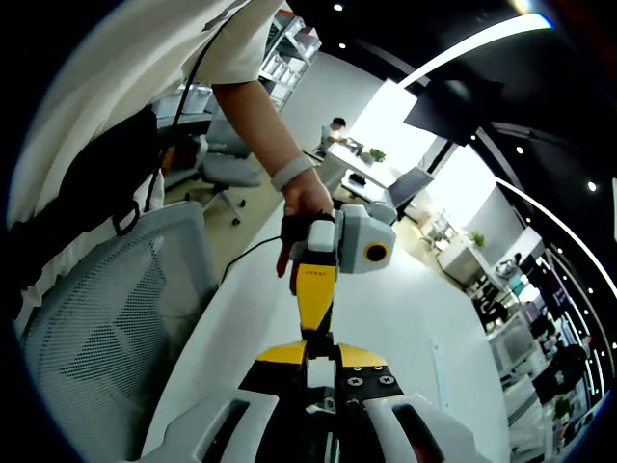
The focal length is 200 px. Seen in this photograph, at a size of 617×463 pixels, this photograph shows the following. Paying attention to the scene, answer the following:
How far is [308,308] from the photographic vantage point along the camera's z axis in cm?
13.7

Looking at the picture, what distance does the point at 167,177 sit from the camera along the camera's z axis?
123.8 centimetres

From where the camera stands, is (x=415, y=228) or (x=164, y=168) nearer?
(x=164, y=168)

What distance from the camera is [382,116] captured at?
11.436 ft

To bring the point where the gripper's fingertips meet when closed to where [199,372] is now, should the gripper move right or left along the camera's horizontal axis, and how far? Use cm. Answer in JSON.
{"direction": "left", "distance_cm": 16.9}

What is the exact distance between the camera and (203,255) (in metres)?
0.288

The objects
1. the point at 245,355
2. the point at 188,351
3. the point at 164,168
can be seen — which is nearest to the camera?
the point at 188,351

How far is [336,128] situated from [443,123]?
9.616 ft

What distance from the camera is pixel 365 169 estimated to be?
229.6cm

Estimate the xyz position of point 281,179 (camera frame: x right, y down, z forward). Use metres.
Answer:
(-0.052, -0.096, 0.287)

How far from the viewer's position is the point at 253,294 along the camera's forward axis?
1.178 ft

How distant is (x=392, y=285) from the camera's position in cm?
63.5

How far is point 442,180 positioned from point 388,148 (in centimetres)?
152.4

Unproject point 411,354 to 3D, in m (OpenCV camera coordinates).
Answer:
(0.240, 0.280, 0.435)

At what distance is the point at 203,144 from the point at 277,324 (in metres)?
1.330

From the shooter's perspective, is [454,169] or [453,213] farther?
[453,213]

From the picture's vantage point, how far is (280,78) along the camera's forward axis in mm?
2178

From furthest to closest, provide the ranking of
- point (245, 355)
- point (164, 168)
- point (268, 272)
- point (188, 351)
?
point (164, 168) > point (268, 272) > point (245, 355) > point (188, 351)

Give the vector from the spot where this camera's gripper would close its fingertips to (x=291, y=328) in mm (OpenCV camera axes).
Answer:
(-51, 88, 222)

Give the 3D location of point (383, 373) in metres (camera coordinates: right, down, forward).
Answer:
(0.028, 0.054, 0.072)

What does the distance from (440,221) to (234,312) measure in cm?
475.0

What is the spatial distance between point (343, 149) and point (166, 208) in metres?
2.951

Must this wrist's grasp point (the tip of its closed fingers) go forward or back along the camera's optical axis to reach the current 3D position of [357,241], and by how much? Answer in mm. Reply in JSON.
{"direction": "forward", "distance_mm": 102}

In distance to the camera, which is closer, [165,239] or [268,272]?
[165,239]

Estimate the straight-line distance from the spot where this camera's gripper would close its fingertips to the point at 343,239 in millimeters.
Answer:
128

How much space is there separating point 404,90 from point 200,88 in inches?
155.78

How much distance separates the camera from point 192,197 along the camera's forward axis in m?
1.479
